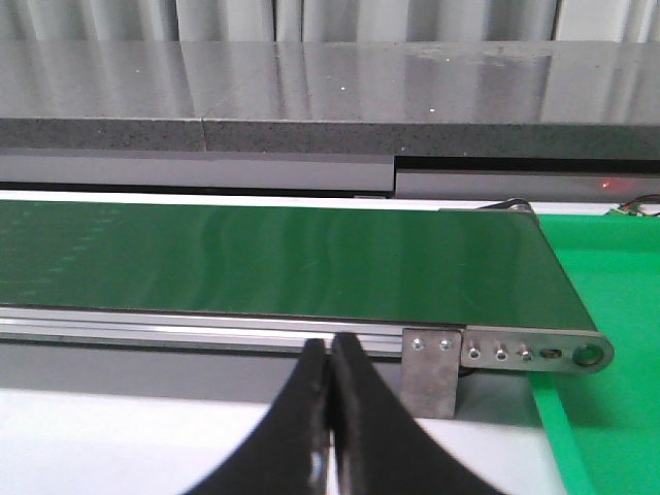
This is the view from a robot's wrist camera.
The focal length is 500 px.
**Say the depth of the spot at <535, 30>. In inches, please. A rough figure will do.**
It's 40 inches away.

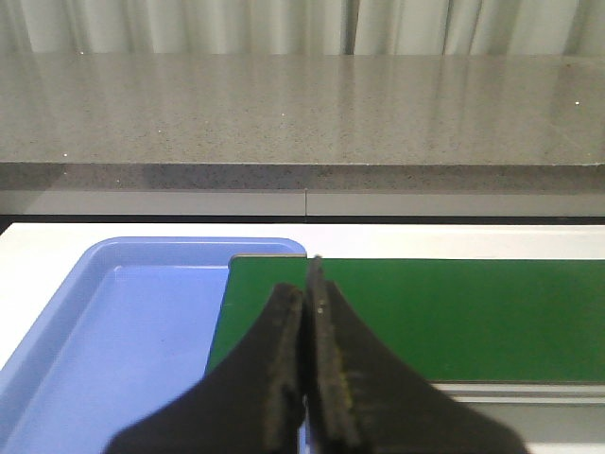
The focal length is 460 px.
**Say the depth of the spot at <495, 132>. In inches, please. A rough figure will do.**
It's 27 inches away.

